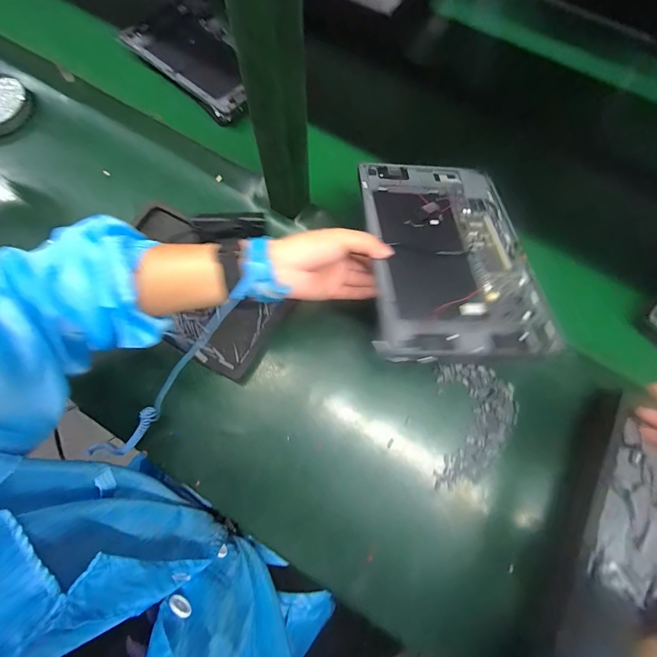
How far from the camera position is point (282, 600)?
0.44 m

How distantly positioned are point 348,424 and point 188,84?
0.58 meters

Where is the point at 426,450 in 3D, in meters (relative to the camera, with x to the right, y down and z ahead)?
(0.115, 0.144, 0.396)

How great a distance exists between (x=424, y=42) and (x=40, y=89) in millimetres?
673

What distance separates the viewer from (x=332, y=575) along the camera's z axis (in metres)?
0.36

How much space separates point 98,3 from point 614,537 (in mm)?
1345

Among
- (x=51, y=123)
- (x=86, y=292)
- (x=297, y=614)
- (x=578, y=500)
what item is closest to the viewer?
(x=86, y=292)

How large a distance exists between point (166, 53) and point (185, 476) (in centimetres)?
66.3

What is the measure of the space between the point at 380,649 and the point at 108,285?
107.7cm

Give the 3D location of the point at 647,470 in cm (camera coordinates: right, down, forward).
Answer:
(34.9, 15.6, 36.9)

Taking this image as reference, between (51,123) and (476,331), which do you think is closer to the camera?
(476,331)

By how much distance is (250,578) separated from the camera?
36.5cm

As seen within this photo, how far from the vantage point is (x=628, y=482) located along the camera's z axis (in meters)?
0.37

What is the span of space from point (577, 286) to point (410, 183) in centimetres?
27.7

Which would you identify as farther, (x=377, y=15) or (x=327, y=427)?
(x=377, y=15)

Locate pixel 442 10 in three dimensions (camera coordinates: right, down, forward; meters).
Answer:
(0.217, -0.609, 0.646)

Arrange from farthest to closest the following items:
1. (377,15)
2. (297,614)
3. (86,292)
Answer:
(377,15), (297,614), (86,292)

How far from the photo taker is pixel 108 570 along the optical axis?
21.6 cm

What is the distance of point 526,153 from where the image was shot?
71.4cm

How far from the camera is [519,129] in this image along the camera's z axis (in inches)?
27.48

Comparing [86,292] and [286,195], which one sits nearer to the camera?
[86,292]

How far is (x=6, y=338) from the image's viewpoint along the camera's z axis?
0.767 feet

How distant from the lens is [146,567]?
243 mm
